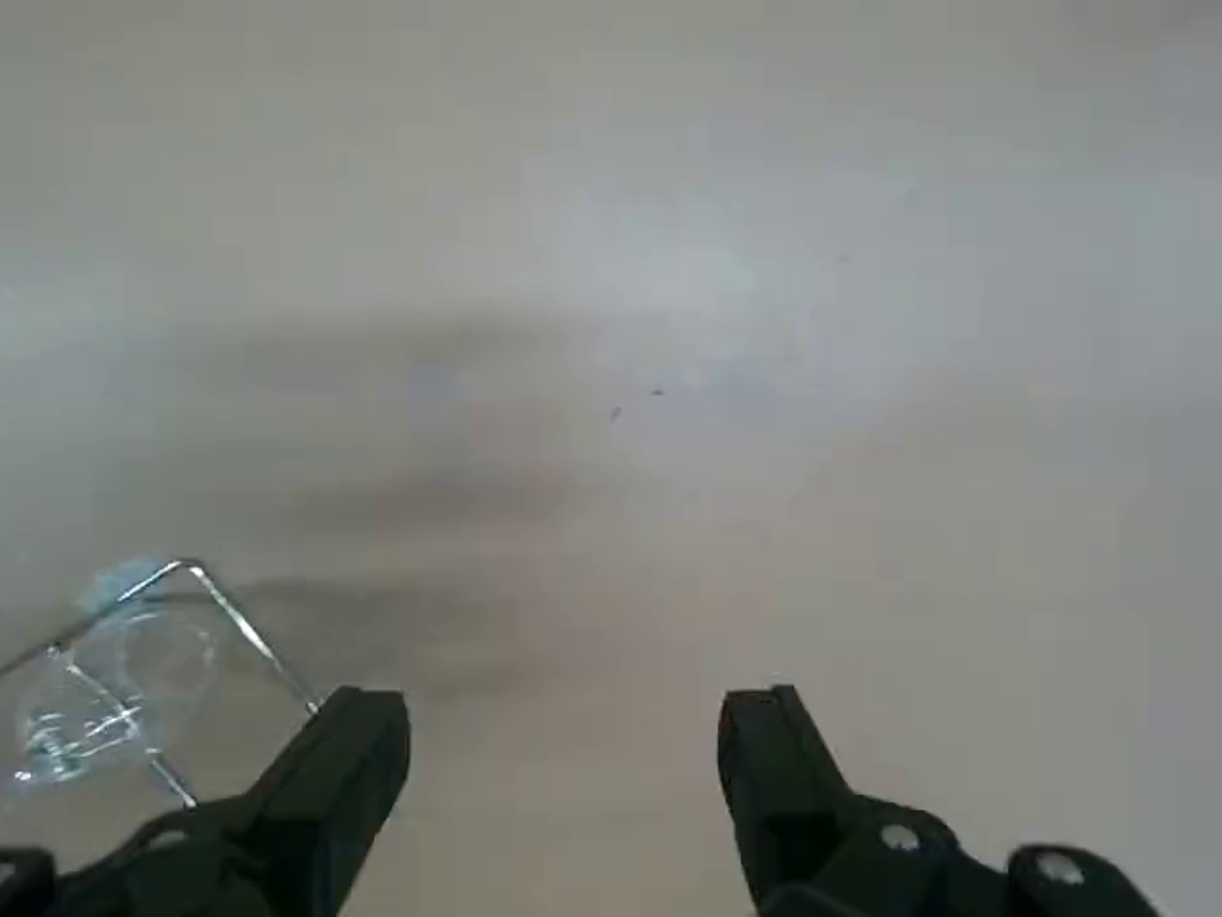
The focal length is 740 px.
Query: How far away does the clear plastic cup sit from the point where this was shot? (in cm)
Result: 51.2 cm or so.
